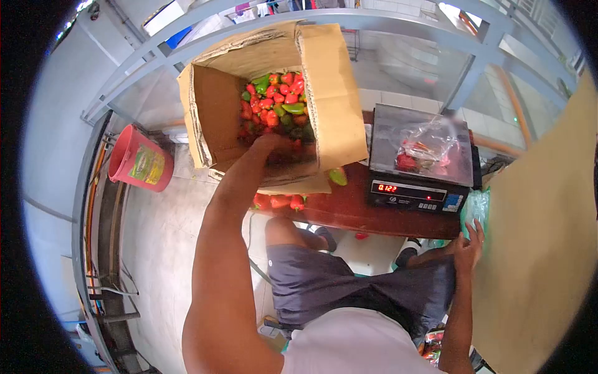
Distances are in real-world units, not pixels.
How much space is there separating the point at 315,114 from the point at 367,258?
35.22 inches

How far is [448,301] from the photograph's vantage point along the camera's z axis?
1.155 feet

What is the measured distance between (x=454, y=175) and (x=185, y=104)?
786 millimetres

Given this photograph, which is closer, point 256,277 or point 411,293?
point 411,293

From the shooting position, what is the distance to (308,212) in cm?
61.0

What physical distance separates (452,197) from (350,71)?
1.564 feet

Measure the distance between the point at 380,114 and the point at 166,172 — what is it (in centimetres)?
169.5

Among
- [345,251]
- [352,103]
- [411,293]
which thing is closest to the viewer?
[352,103]

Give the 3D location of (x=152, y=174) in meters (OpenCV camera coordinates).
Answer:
(-1.338, -0.019, 1.129)

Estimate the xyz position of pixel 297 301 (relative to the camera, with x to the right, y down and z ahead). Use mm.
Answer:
(-53, 337, 437)

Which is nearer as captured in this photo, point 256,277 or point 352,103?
point 352,103

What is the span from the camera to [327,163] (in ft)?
1.22

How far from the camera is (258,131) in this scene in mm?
638

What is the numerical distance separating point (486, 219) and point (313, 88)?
670 millimetres

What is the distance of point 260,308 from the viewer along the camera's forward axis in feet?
3.03

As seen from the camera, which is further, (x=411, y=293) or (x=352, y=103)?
(x=411, y=293)

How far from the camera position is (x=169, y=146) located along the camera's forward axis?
1440 millimetres

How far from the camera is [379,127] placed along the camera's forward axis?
0.53 m

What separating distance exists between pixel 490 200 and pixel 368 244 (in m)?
0.70

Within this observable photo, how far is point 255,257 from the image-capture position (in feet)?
3.36

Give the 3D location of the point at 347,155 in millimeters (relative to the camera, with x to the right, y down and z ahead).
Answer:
(61, -43, 377)

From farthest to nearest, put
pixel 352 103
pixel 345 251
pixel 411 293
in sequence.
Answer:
pixel 345 251
pixel 411 293
pixel 352 103

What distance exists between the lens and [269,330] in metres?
0.70
